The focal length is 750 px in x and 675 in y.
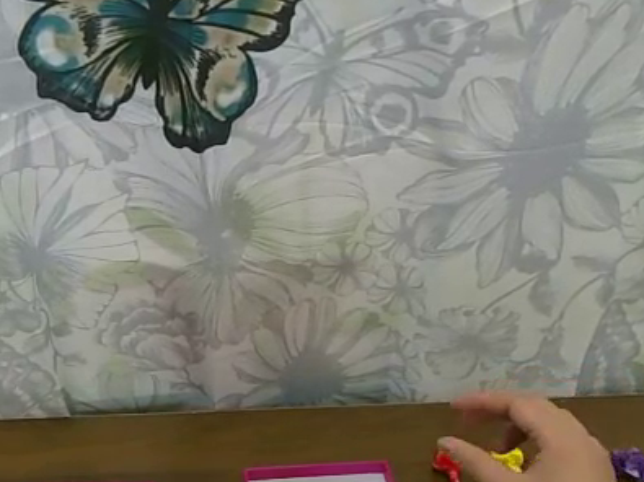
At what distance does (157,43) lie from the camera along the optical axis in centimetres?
53.1

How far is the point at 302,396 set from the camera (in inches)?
30.11

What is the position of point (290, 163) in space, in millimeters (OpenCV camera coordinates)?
(-26, -69, 620)

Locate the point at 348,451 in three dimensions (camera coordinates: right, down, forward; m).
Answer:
(0.024, 0.213, 0.687)

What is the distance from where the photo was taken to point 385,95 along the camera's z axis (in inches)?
23.76

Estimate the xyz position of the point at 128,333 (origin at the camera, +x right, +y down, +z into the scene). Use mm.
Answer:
(-184, 99, 700)

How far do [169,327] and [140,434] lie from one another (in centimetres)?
11.6

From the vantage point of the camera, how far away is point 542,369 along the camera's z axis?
29.88 inches

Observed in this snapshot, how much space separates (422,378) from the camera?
2.470 feet

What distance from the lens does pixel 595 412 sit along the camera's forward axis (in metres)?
0.789

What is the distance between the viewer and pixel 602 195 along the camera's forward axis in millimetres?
667

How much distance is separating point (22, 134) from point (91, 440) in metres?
0.327

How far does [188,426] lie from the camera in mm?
696

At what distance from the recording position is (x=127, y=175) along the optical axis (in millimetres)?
605
